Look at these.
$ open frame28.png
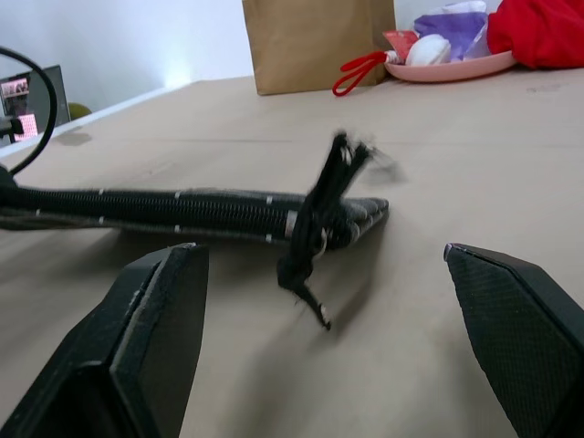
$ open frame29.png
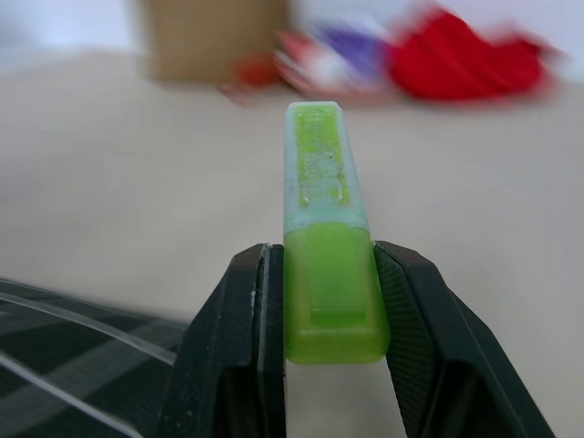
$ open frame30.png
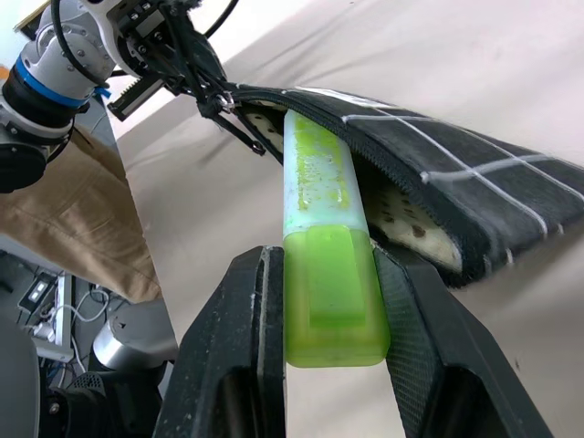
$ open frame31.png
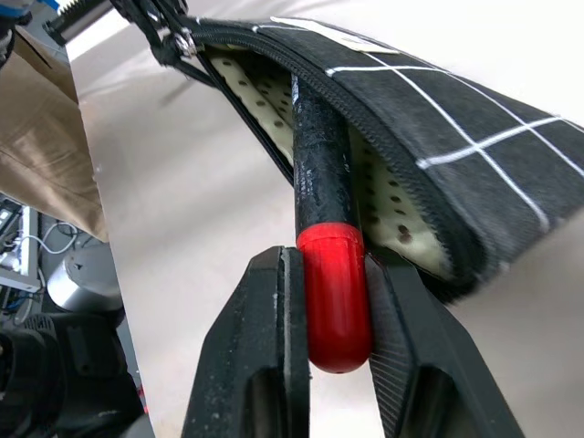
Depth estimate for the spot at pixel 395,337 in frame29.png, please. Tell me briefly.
Roughly 7.3 cm.
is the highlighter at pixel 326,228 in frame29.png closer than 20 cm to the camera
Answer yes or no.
Yes
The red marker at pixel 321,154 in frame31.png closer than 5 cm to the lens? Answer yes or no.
No
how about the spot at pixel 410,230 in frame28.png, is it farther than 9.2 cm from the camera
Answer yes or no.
Yes
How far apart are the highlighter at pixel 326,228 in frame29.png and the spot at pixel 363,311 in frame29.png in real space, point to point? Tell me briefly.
Around 2.5 cm, point to point.
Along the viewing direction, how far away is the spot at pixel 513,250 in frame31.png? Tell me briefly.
8.2 cm from the camera.
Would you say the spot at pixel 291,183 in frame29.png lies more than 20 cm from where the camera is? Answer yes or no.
No
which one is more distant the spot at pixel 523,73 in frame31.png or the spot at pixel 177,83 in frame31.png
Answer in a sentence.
I think the spot at pixel 177,83 in frame31.png.
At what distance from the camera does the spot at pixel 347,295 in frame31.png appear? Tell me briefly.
Depth: 7.9 cm.
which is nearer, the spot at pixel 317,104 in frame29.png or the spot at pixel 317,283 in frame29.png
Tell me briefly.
Should be the spot at pixel 317,283 in frame29.png.
